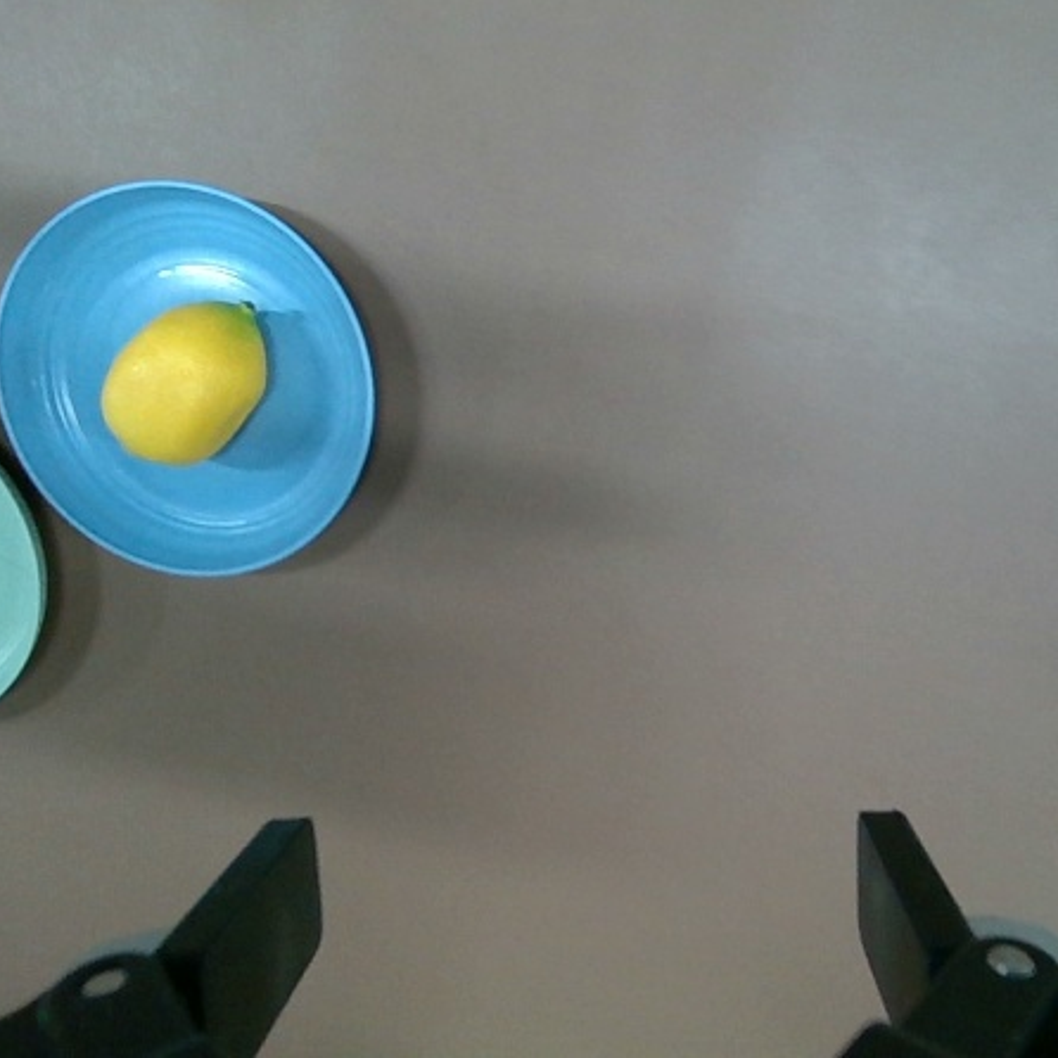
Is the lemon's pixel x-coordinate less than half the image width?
Yes.
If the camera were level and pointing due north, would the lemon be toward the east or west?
West.
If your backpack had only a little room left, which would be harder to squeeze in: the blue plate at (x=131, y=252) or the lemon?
The blue plate.
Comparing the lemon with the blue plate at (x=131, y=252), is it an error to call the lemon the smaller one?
No.
